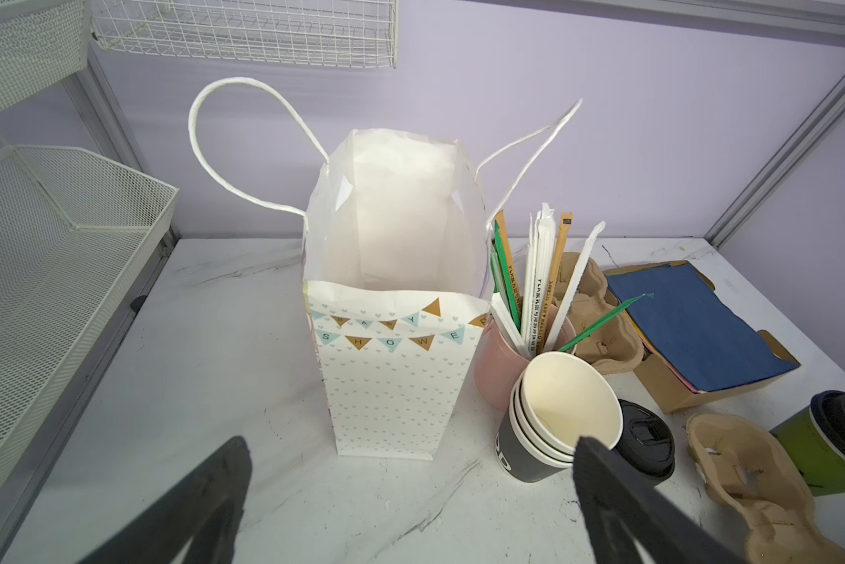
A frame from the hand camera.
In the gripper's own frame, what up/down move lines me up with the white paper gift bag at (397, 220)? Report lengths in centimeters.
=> Shift 3.8 centimeters down.
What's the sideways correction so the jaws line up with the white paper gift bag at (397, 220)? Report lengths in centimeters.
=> About 2.4 centimeters to the left.
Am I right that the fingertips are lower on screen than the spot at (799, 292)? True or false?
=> True.
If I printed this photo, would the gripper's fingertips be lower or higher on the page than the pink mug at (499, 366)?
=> In the photo, the gripper's fingertips appear lower than the pink mug at (499, 366).
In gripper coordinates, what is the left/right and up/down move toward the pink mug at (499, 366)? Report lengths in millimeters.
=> It's 97 millimeters to the right and 176 millimeters down in the gripper's frame.
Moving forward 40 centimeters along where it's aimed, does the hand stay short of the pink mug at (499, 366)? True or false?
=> False.
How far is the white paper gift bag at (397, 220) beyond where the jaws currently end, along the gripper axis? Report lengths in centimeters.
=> Estimated 32.2 centimeters.
